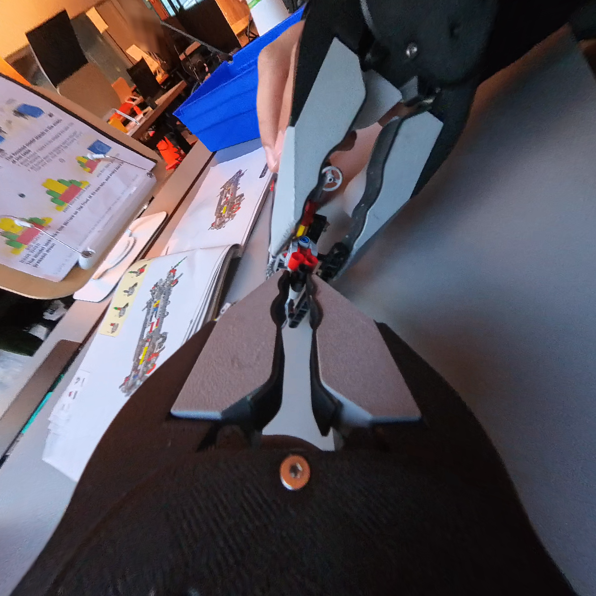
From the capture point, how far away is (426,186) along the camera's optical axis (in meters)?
0.226

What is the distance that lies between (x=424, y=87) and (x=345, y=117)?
0.045 meters

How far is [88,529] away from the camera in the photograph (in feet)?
0.149

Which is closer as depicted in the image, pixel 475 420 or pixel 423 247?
pixel 475 420

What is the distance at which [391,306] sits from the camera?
0.182 metres

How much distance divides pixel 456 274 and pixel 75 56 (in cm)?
222.9

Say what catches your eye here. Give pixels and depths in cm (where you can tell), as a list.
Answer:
- white table (483, 290): 15.8 cm
- open instruction booklet (154, 322): 29.7 cm
- assembly (308, 222)
- blue bin (225, 106): 47.1 cm
- stand (64, 193): 38.5 cm
- red connector (303, 259): 13.8 cm

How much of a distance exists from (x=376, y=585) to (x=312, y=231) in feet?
0.477

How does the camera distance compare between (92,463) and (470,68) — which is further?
(470,68)

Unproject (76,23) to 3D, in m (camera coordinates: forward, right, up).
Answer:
(4.588, -4.064, 5.038)

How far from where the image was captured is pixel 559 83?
0.216m

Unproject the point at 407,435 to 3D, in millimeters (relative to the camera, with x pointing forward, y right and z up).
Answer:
(60, 26, -33)

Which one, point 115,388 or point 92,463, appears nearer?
point 92,463

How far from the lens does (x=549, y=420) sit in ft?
0.379

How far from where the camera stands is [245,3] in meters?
2.562

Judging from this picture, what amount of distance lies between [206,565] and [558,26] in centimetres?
38.1

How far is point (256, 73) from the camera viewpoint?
0.386 meters

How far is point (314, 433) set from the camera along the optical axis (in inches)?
6.32
